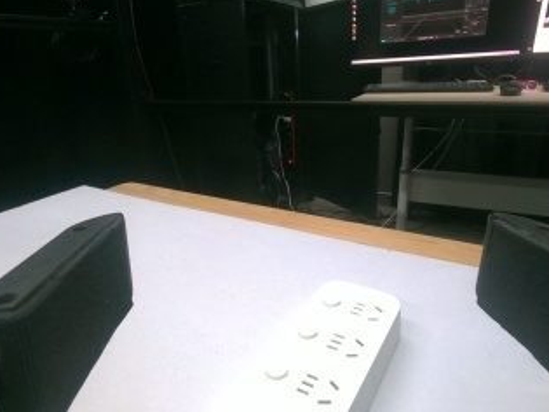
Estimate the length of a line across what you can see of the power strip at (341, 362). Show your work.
Physical size ≈ 7.7 cm
Opposite edges: (278, 333), (380, 381)
Size in the image = √((380 - 278)² + (381 - 333)²) = 113 px
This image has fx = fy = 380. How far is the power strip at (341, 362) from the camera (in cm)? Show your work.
Depth = focal length · physical size / size in the image = 380 · 7.7 / 113 = 25.9 cm
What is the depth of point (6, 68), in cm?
110.7
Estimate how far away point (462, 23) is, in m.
1.430
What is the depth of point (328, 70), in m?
2.091
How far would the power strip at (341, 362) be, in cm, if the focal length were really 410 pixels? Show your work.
Depth = focal length · physical size / size in the image = 410 · 7.7 / 113 = 27.9 cm
